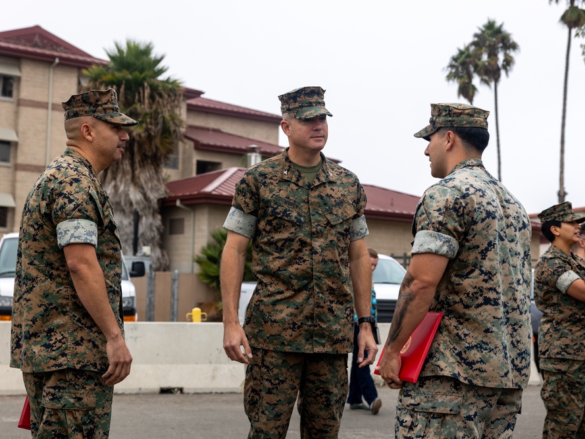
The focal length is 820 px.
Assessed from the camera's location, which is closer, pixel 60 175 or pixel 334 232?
pixel 60 175

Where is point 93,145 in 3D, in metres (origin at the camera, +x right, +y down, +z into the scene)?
(-1.01, -0.38, 4.18)

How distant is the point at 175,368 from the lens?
435 inches

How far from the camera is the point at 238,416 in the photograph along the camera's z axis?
9.11 meters

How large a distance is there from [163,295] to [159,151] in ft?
25.7

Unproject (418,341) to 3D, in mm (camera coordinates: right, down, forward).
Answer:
(568, 550, 3688)

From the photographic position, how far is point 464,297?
12.1 ft

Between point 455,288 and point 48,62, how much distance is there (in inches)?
1372

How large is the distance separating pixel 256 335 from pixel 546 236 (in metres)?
3.27

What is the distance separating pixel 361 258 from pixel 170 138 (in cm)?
2622

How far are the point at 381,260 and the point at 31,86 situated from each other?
25226mm

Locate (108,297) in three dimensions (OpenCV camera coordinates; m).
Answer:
(-0.89, 0.38, 3.97)

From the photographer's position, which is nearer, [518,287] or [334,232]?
[518,287]

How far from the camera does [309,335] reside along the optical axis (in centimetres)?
446

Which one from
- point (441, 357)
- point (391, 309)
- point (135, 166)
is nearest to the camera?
point (441, 357)

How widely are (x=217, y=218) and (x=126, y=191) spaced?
3445 millimetres

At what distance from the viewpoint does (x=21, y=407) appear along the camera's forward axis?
9.49 metres

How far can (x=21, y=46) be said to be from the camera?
35.2 m

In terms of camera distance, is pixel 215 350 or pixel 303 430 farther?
pixel 215 350

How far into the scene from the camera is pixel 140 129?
29.3 metres

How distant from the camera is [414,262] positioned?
3684 millimetres

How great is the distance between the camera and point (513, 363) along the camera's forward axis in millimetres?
3765

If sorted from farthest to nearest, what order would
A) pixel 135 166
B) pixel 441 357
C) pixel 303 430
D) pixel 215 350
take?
pixel 135 166 → pixel 215 350 → pixel 303 430 → pixel 441 357
